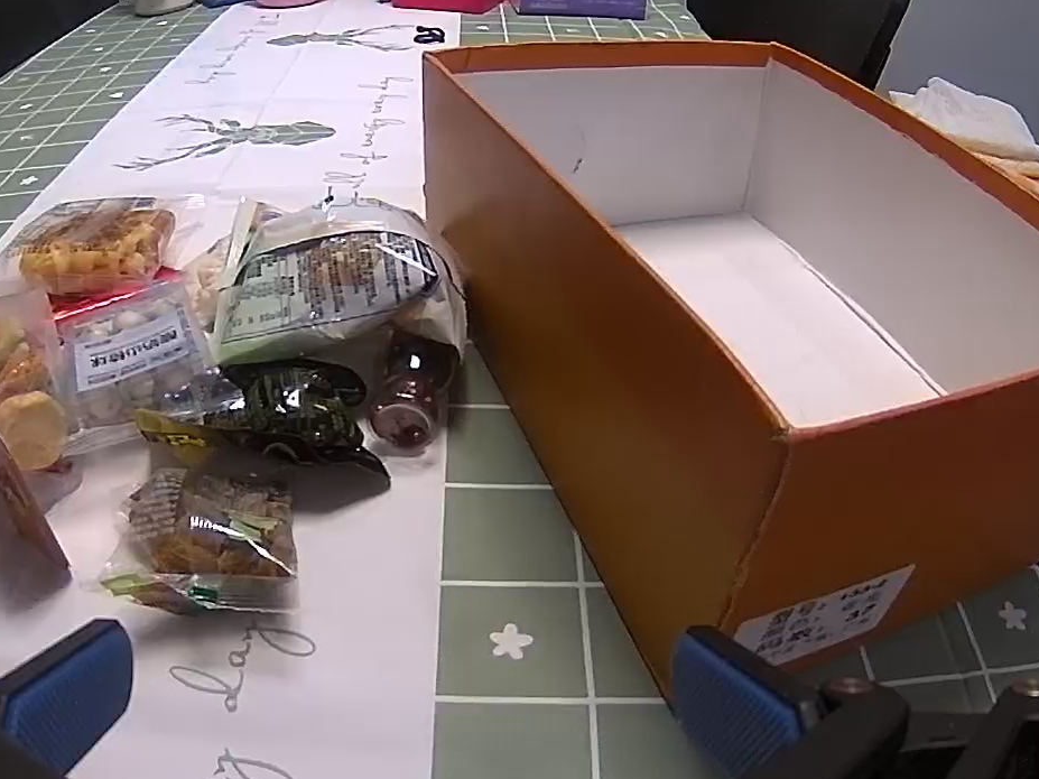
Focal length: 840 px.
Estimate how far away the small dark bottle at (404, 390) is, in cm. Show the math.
Physical size ~ 2.8 cm
Edges: (378, 383), (446, 402)
Size in pixels = sqrt((446 - 378)**2 + (402 - 383)**2) = 71 px
Distance from the camera = focal length * physical size / size in pixels = 840 * 2.8 / 71 = 33.1 cm
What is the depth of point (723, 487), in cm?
19.4
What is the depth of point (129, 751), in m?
0.24
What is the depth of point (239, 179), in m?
0.54
